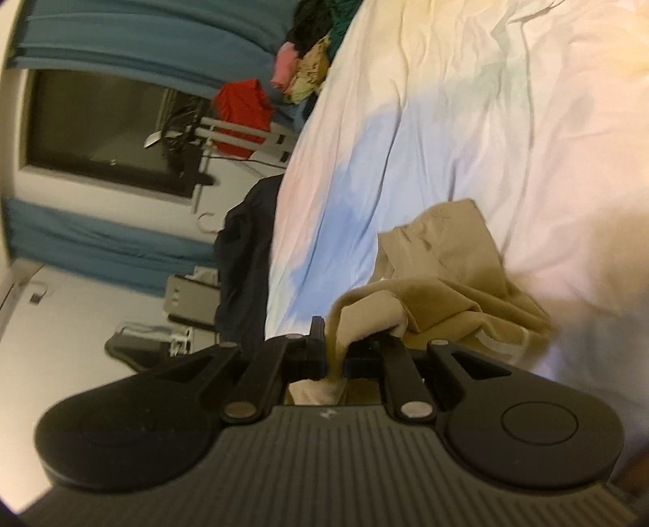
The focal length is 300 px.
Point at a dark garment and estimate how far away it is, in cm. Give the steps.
Location: (242, 247)
Edge pixels: (215, 258), (269, 264)
Apparent span = sqrt((269 - 215)^2 + (264 - 258)^2) = 54 px
Physical span ≈ 13.8 cm
Depth = focal length * physical span / apparent span = 300 * 13.8 / 54 = 76.7 cm
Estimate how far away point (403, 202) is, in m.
0.367
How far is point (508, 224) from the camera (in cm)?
23.3
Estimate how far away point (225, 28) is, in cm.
115.0
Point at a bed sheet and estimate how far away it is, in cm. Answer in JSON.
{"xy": [514, 107], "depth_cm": 23.6}
